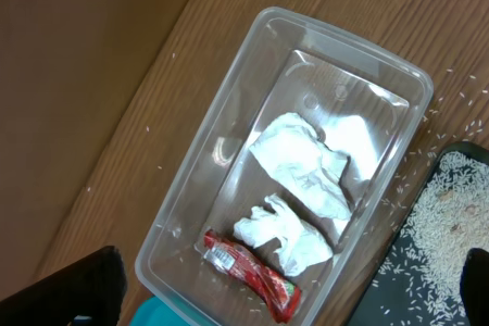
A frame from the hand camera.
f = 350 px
The red wrapper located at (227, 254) within 0.2m of the fingers' ends? Reply YES or NO.
NO
